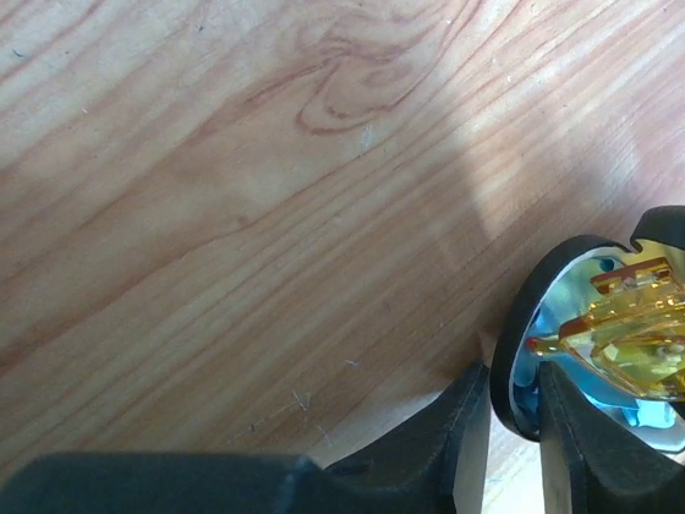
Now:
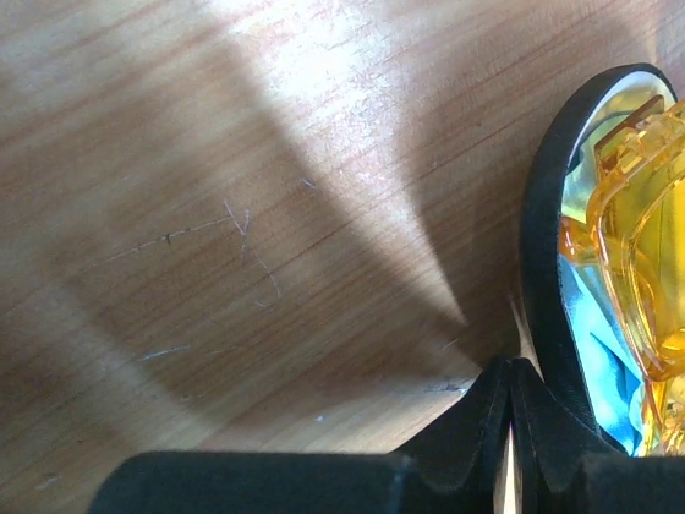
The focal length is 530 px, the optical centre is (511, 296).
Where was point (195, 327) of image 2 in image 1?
hidden
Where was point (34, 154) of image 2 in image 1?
[167, 395]
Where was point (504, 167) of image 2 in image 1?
[491, 312]
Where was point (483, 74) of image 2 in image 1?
[472, 255]
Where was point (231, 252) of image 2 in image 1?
[297, 425]
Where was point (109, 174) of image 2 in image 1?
[214, 394]
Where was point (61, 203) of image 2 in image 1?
[181, 423]
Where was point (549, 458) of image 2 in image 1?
on the gripper
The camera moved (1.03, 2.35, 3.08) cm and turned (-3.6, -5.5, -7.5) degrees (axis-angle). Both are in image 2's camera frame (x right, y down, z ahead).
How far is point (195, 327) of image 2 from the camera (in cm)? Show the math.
Same point in image 1: hidden, so can't triangulate
Estimated depth ≈ 9.7 cm
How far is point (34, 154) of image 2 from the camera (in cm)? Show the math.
Same point in image 1: (167, 395)
Lens distortion: too large to triangulate
Estimated depth ≈ 7.1 cm
